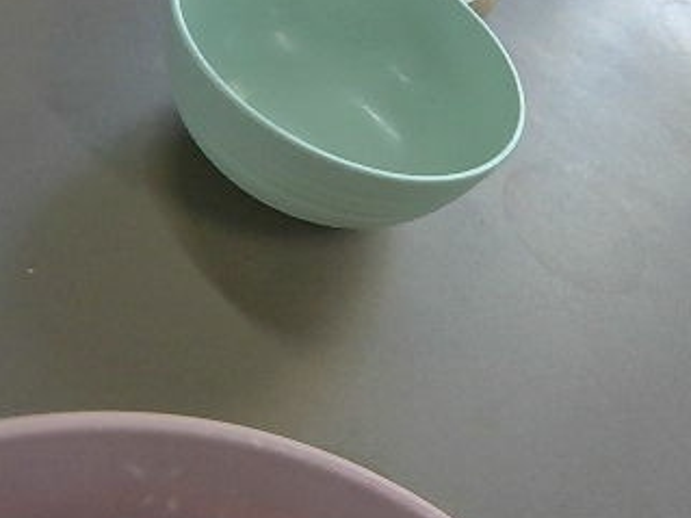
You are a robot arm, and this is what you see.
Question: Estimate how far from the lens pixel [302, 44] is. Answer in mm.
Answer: 388

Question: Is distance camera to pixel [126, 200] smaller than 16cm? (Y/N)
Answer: N

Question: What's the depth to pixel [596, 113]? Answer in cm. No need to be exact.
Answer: 49

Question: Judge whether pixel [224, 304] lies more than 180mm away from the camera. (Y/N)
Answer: Y

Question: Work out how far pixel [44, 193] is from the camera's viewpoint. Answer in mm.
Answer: 320

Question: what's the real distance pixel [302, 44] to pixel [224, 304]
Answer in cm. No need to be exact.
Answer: 12

